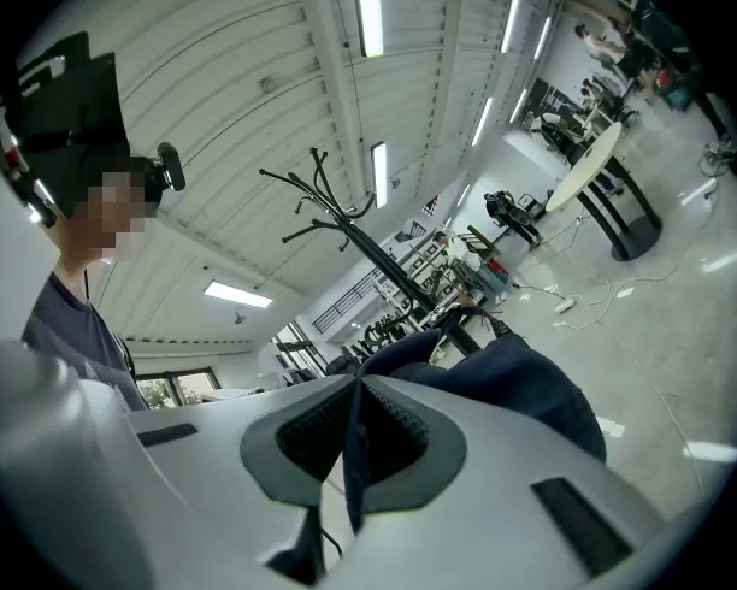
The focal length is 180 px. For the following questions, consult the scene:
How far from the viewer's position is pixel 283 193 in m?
1.808

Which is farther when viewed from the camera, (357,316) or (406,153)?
(357,316)

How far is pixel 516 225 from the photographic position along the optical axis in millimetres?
2959

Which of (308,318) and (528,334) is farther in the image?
(308,318)

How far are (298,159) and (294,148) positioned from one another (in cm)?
13.8

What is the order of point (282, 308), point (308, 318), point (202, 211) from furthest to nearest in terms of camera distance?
point (308, 318) > point (282, 308) > point (202, 211)

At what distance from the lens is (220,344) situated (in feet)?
9.982

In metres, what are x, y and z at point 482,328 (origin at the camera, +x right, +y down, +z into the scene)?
(1.726, 0.507, 2.508)

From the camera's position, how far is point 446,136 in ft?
9.115

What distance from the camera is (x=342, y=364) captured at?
2241mm

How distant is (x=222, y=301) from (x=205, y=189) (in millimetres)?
1778

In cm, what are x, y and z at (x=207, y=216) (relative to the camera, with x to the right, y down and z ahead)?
(-155.9, -76.3, 132.7)

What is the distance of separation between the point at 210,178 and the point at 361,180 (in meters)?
1.904

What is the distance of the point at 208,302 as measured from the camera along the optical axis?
2.127 m

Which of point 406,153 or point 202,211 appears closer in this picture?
point 202,211

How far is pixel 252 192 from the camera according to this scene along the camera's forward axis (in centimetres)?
151.8

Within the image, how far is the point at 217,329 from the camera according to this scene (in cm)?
267.9

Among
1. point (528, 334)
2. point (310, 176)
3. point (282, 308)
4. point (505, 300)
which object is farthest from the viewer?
point (282, 308)

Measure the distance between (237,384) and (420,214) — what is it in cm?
550.7

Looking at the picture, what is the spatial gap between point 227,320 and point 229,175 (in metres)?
2.524

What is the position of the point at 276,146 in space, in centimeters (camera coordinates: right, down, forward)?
(-86.6, -141.1, 131.6)

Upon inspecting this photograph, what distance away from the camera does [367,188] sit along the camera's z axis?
2719mm

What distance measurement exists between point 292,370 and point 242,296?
9.507ft
